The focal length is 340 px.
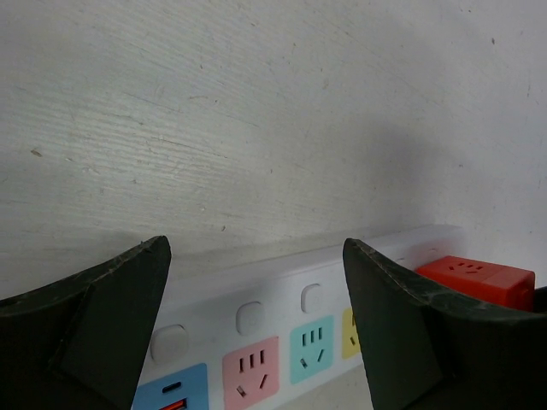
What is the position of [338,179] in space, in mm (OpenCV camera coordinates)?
(50, -20, 238)

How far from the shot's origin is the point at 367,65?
0.802 ft

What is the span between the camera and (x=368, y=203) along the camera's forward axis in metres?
0.259

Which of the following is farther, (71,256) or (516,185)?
(516,185)

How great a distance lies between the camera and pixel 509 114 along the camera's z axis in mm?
390

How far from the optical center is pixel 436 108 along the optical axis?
0.984 feet

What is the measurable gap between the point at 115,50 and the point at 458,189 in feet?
1.067

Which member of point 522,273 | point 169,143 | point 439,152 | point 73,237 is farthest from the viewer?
point 439,152

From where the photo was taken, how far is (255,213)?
20.2 centimetres

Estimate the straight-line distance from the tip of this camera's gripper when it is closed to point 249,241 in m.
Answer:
0.051

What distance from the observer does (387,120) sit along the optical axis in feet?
0.863

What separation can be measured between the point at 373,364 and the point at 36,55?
6.80 inches

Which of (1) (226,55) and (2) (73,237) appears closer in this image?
(2) (73,237)

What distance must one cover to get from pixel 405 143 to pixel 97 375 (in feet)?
0.878

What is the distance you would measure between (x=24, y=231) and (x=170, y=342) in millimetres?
77

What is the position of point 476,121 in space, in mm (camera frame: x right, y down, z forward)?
(218, -90, 345)

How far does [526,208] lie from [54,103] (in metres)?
0.536

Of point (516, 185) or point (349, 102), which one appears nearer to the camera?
point (349, 102)

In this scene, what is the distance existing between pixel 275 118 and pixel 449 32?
0.710 feet

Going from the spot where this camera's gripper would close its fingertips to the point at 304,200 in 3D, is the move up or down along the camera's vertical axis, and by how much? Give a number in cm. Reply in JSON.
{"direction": "up", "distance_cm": 2.2}

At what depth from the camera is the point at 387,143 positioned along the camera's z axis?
26.5 cm

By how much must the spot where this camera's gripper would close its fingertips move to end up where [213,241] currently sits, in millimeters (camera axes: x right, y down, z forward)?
(-25, 2, 38)

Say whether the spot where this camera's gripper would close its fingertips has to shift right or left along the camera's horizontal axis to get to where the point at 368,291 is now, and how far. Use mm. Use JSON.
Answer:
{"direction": "right", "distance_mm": 40}

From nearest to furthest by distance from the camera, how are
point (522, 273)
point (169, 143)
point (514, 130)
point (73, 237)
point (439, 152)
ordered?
point (73, 237) → point (169, 143) → point (522, 273) → point (439, 152) → point (514, 130)

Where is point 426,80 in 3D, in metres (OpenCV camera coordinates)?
(0.138, -0.110, 0.288)

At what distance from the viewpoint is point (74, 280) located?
9.4cm

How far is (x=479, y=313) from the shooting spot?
0.219 feet
